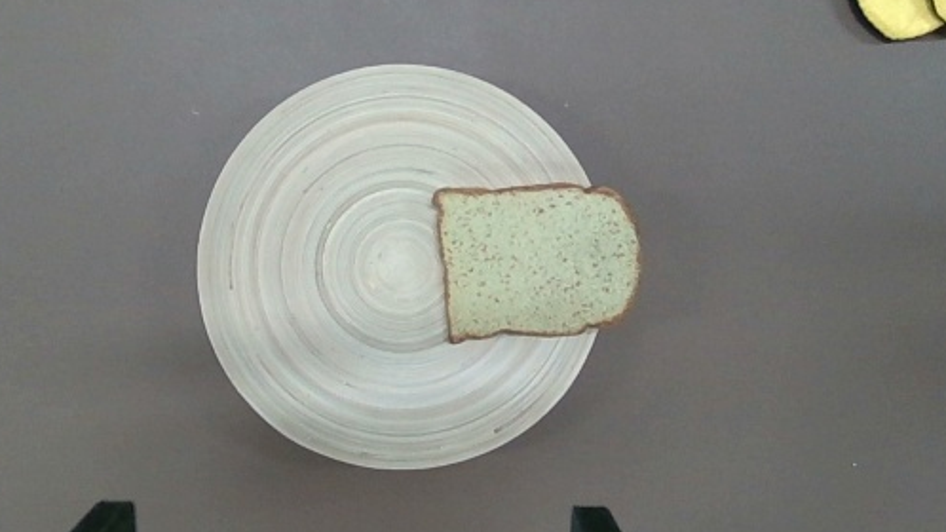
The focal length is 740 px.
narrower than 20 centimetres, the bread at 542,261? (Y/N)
Y
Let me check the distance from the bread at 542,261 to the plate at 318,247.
16.7 centimetres
